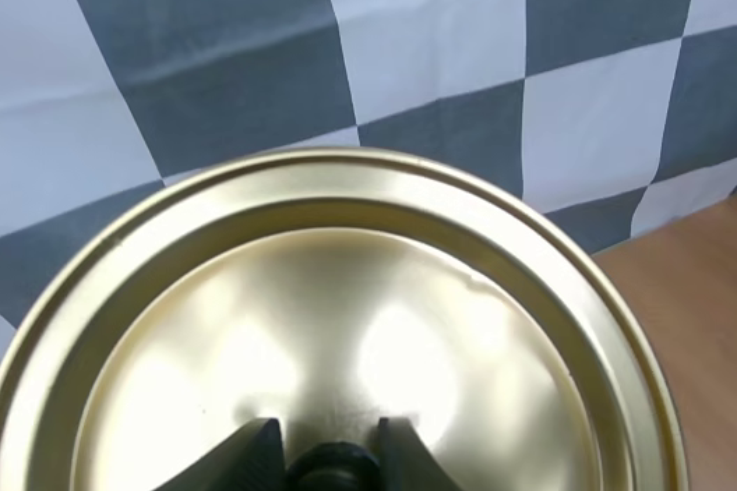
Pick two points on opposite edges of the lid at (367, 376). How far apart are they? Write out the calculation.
Physical size ~ 16.5 cm
Opposite edges: (15, 339), (673, 409)
Size in the image = sqrt((673 - 15)**2 + (409 - 339)**2) = 662 px
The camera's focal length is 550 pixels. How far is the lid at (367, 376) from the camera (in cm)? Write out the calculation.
Distance = focal length * physical size / size in the image = 550 * 16.5 / 662 = 13.7 cm
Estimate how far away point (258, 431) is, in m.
0.113
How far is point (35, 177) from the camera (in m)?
0.368
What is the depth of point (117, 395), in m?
0.146
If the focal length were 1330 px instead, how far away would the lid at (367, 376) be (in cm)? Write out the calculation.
Distance = focal length * physical size / size in the image = 1330 * 16.5 / 662 = 33.1 cm
